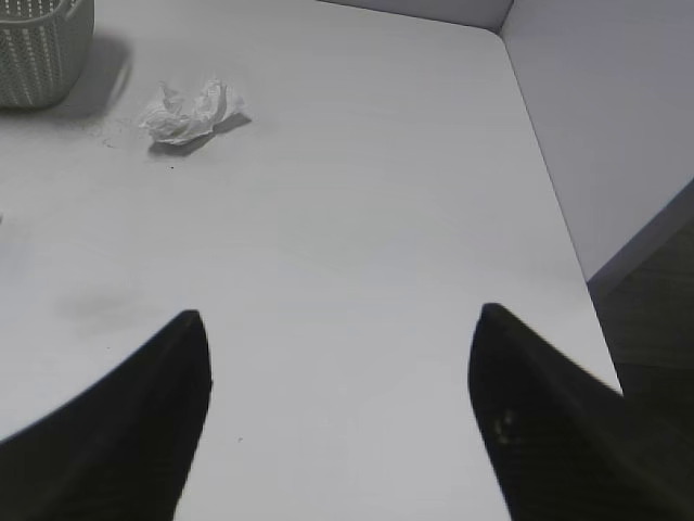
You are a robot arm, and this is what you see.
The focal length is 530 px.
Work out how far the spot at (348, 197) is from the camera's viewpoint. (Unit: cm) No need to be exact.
48 centimeters
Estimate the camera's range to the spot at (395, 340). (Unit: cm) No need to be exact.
39 centimeters
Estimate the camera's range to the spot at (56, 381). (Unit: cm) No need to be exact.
33 centimeters
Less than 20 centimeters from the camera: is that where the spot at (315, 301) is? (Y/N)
N
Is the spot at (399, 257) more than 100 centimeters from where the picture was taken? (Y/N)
N
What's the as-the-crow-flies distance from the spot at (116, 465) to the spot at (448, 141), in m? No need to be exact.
0.51 meters
